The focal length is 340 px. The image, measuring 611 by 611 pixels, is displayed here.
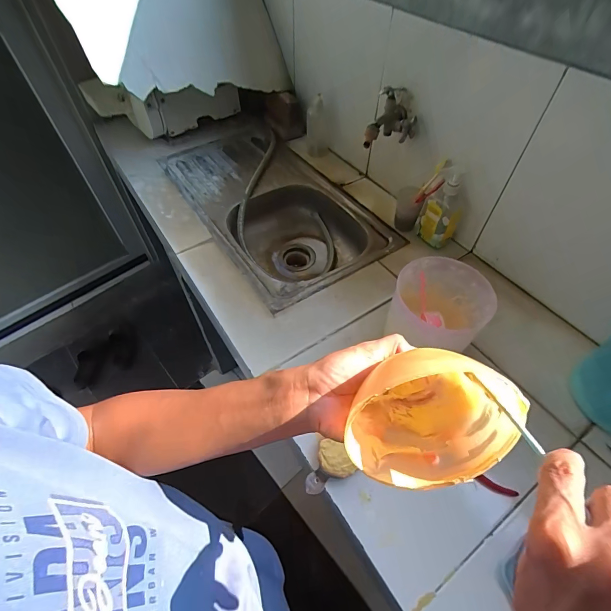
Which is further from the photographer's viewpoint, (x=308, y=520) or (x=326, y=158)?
(x=308, y=520)

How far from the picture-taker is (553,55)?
0.534 metres

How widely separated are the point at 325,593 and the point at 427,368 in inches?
50.98

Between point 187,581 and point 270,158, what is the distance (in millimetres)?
1045

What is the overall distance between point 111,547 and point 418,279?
56.5 centimetres

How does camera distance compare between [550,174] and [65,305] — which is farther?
[65,305]

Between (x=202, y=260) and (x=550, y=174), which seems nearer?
(x=550, y=174)

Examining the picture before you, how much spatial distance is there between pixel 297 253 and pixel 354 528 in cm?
72.7

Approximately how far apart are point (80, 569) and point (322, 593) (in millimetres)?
1262

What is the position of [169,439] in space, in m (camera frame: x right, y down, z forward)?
(-0.125, 0.123, 0.312)

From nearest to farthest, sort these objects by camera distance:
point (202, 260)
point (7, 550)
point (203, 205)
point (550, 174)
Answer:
point (7, 550) < point (550, 174) < point (202, 260) < point (203, 205)

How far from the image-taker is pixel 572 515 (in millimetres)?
168

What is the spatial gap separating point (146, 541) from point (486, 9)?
861 millimetres

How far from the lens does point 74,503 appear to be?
0.241 m

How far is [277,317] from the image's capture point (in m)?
0.722

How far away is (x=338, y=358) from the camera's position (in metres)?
0.296

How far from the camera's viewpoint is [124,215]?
1637 millimetres

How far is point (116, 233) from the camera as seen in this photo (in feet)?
5.678

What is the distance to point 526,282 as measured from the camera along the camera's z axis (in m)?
0.762

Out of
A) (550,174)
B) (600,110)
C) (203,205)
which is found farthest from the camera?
(203,205)

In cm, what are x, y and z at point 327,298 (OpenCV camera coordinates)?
(4.9, -1.5, 75.9)

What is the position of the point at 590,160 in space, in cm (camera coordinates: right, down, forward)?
(48.4, -24.6, 57.8)

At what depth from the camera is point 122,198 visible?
155.2 centimetres
